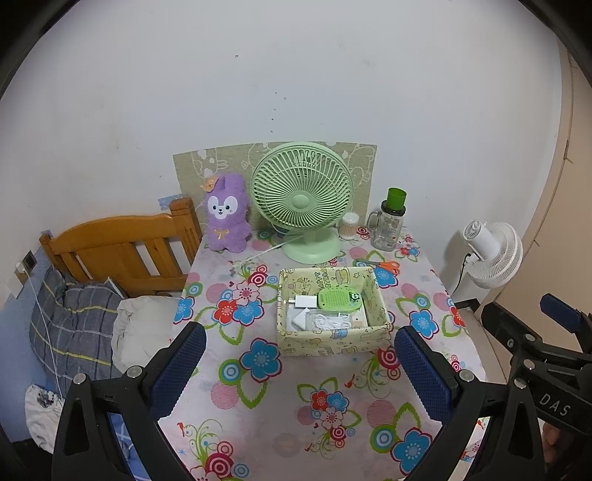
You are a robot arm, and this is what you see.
Input: Depth check: is the surface at (331, 351) in front of the surface at (103, 266) from the camera's point of view? (Y/N)
Output: Y
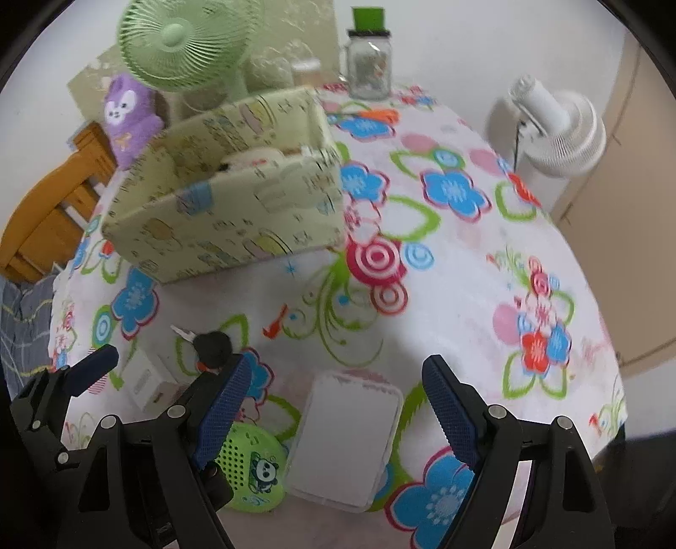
Input: Depth check: is the surface at (532, 390) in front of the surface at (230, 137) from the camera's point of view? (Y/N)
Output: Y
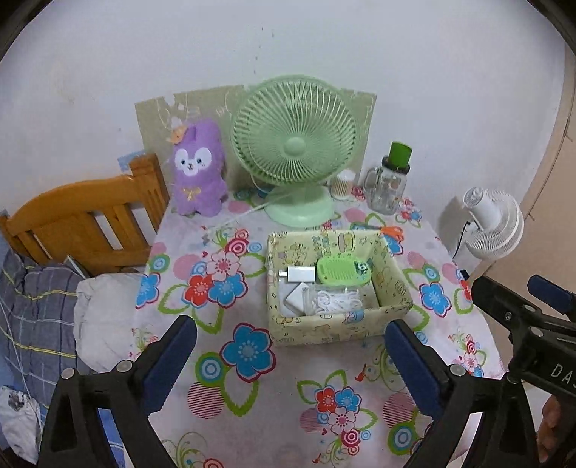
Input: Depth check: is the surface at (254, 181) in front of the surface at (317, 332) from the camera's point of view? (Y/N)
Output: N
